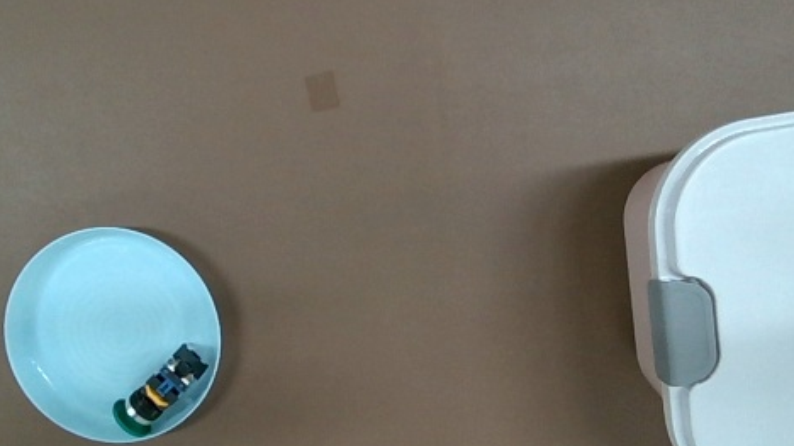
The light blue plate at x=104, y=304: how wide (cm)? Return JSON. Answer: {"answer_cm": 18.6}
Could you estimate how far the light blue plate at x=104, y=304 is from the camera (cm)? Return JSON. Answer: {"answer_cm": 56.4}
